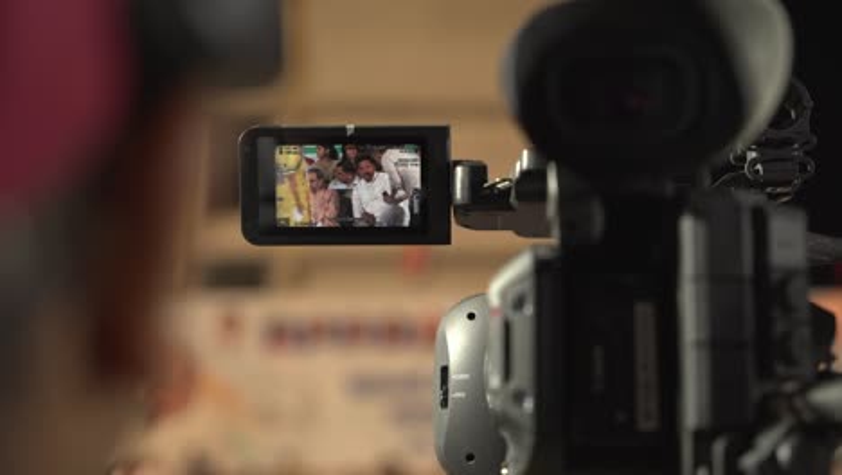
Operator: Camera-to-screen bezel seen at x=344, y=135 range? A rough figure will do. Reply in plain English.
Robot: Looks like 0.89 meters.
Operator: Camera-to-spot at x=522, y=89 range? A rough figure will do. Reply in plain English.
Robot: Looks like 0.79 meters.
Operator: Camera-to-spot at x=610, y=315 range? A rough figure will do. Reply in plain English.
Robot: Looks like 0.81 meters.
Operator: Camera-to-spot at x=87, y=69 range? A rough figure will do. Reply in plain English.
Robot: Looks like 0.59 meters.
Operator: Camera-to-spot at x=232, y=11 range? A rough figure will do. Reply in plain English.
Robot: Looks like 0.59 meters.
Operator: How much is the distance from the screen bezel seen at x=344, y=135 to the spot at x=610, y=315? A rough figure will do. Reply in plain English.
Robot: Best guess: 0.18 meters.
